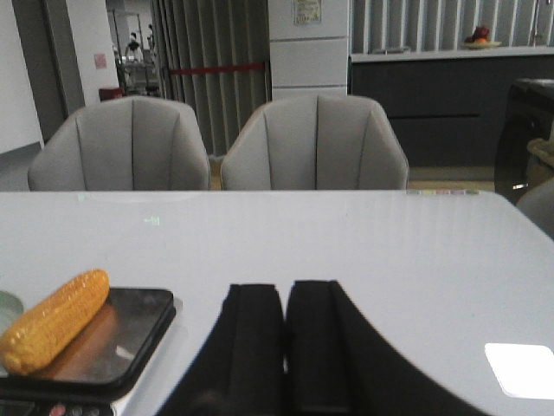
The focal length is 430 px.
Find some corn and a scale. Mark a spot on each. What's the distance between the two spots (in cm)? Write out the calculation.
Corn: at (43, 331), depth ≈ 36.4 cm
Scale: at (99, 367), depth ≈ 36.9 cm
Difference in the image plane ≈ 5.6 cm
Depth difference = 36.9 - 36.4 = 0.5 cm
Total distance = sqrt(difference in the image plane^2 + depth difference^2) = sqrt(5.6^2 + 0.5^2) = 5.6 cm
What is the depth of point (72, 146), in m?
1.20
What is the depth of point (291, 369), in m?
0.09
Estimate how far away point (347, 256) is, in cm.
62.1
